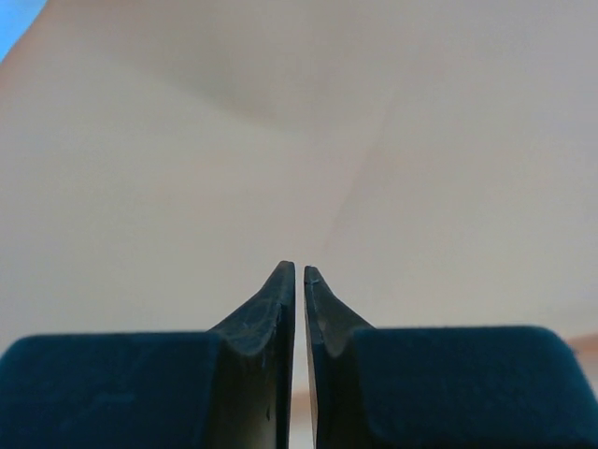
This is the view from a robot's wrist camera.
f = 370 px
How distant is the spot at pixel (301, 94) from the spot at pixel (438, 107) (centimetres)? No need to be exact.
8
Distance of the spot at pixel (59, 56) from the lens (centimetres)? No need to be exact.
16
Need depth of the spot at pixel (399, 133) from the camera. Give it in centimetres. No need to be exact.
21
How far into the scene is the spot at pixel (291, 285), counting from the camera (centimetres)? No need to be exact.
12
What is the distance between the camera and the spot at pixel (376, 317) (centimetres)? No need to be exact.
25
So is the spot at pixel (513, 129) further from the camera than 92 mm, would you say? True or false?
true
